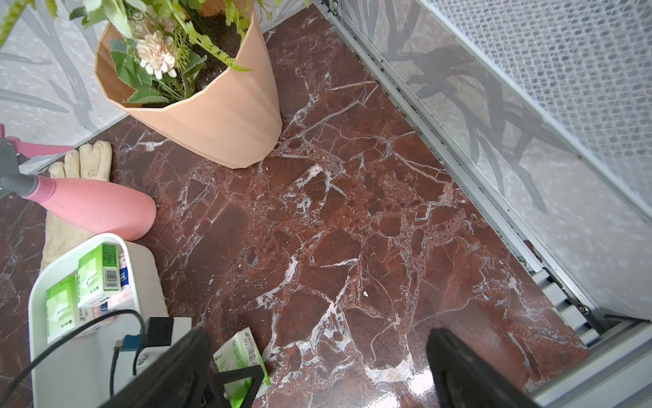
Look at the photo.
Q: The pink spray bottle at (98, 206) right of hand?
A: no
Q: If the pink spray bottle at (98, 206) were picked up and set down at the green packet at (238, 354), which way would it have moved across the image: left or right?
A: right
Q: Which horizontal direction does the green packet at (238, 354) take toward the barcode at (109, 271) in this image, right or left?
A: left
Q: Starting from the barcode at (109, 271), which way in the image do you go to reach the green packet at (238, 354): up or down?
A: down
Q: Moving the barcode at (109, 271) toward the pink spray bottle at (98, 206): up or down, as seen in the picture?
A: up
